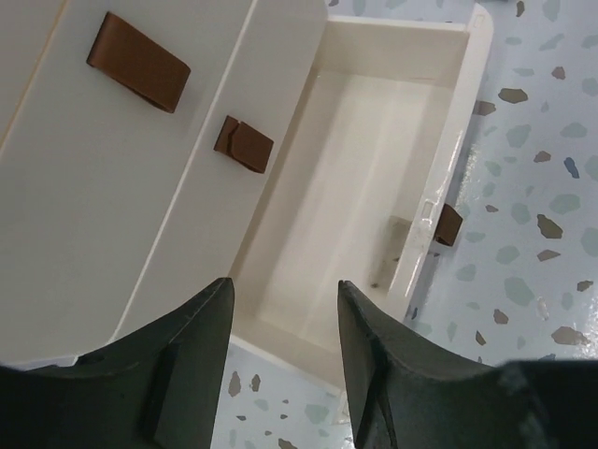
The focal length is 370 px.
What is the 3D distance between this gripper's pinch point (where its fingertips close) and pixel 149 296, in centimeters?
8.5

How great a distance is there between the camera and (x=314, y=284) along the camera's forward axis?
1.006ft

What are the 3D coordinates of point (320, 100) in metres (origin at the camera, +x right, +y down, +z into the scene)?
(0.014, -0.114, 0.327)

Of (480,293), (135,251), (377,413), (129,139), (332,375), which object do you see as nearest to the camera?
(377,413)

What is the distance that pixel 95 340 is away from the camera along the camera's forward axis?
0.560ft

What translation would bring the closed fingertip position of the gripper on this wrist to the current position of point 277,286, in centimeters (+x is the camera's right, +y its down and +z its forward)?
(-1.6, 2.7, 16.9)

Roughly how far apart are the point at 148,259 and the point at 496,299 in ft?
0.757

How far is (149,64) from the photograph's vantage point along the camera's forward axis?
5.45 inches

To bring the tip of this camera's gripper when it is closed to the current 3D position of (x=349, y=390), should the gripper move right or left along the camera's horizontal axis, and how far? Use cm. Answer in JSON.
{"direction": "right", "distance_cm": 2.2}

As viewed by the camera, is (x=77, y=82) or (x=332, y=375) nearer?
(x=77, y=82)

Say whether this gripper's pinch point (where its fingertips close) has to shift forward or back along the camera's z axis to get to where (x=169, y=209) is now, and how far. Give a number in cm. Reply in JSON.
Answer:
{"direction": "forward", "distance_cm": 3.3}

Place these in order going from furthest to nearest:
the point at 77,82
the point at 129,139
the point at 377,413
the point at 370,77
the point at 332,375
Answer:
the point at 370,77 > the point at 332,375 > the point at 129,139 > the point at 77,82 > the point at 377,413

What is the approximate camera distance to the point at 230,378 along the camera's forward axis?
318mm

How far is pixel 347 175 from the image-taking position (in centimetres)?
31.3

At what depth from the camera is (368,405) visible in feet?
0.266

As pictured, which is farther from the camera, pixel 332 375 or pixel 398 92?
pixel 398 92

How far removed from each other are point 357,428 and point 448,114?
187mm

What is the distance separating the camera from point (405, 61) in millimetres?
278

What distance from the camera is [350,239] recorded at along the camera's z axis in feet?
0.994

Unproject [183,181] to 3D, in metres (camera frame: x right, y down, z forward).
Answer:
(-0.061, -0.023, 0.182)

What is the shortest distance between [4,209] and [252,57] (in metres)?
0.139

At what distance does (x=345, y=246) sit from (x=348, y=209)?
0.104 feet

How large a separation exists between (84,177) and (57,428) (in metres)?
0.113

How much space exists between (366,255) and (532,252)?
0.118 meters

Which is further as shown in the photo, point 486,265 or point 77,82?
point 486,265

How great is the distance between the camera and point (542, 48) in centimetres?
27.8

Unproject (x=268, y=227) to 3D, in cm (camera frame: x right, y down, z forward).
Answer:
(-3.2, 0.0, 32.4)
